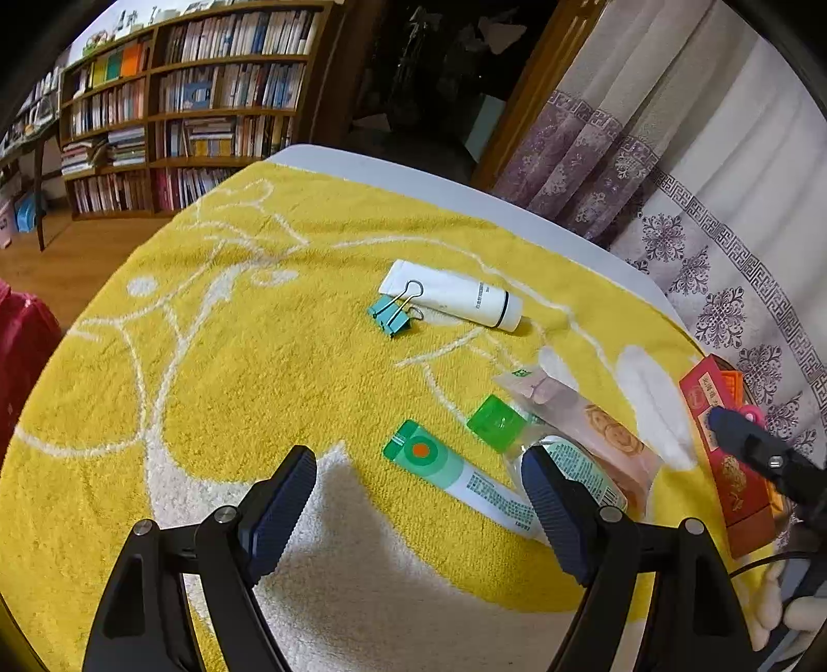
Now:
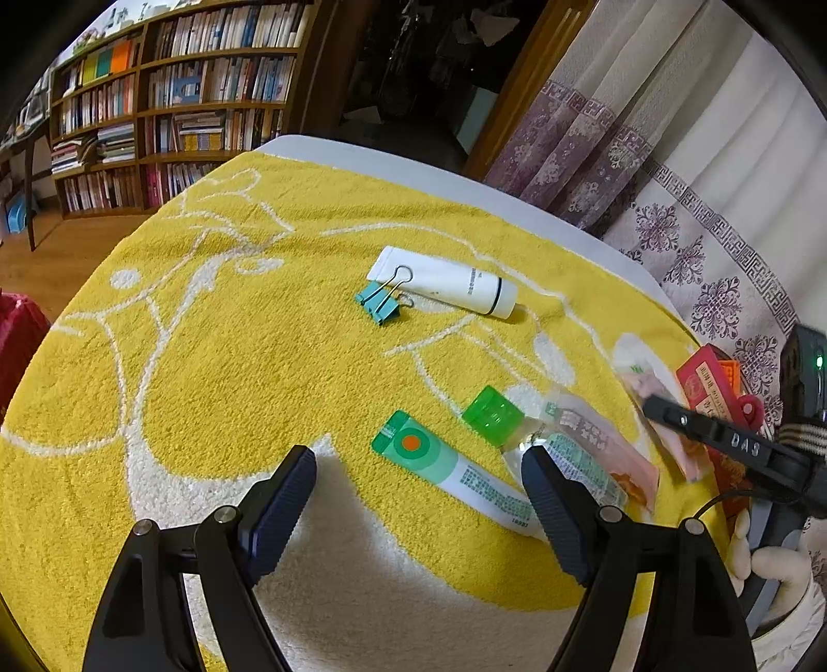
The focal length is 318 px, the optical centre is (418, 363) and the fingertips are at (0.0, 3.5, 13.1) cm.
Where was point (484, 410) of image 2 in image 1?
[487, 418]
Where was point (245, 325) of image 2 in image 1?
[261, 335]
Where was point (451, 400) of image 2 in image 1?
[458, 410]
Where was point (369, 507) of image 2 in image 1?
[380, 510]
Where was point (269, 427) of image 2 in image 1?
[286, 434]
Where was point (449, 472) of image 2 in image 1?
[456, 478]
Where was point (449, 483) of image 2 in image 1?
[456, 488]
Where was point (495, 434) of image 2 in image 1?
[499, 442]
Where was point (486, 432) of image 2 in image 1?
[490, 440]
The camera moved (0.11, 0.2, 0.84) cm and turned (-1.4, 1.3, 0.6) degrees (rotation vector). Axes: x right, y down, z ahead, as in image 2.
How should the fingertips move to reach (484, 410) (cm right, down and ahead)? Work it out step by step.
Match in image 1: (487, 418)
Lens distortion: small
Without the rotation = (487, 418) rotated by (1.4, -1.3, -0.6) degrees = (480, 409)
Disparity in x = 480 - 484 = -4 px, too small to triangulate
Estimated depth ≈ 14.6 cm
Right of the camera = (x - centre x) × depth / focal length = (484 - 418) × 14.6 / 318 = 3.0 cm
Down from the camera = (y - centre y) × depth / focal length = (410 - 363) × 14.6 / 318 = 2.2 cm
From the fingertips = (right, down, depth) - fingertips = (3.0, 2.2, 14.6) - (0.0, 3.5, 13.1) = (3.0, -1.3, 1.5) cm
Between the fingers? no
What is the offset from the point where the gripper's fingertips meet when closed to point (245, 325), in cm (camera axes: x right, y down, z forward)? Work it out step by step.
Match in image 1: (261, 335)
Lens distortion: too large to triangulate
Estimated depth ≈ 14.9 cm
Right of the camera ≈ -9.2 cm
Down from the camera ≈ -2.0 cm
From the fingertips = (right, down, depth) - fingertips = (-9.2, -2.0, 14.9) - (0.0, 3.5, 13.1) = (-9.2, -5.5, 1.8) cm
Between the fingers? no
